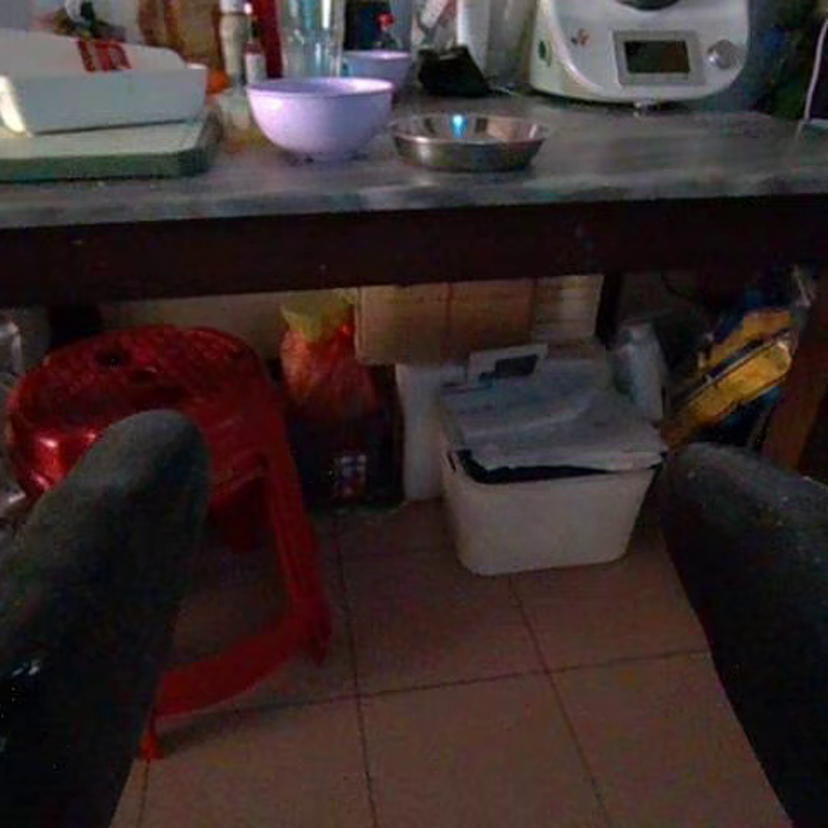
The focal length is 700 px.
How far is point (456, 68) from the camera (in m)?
1.06
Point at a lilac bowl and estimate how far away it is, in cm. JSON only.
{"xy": [321, 119], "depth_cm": 61.8}
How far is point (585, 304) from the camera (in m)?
1.23
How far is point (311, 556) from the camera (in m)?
0.96
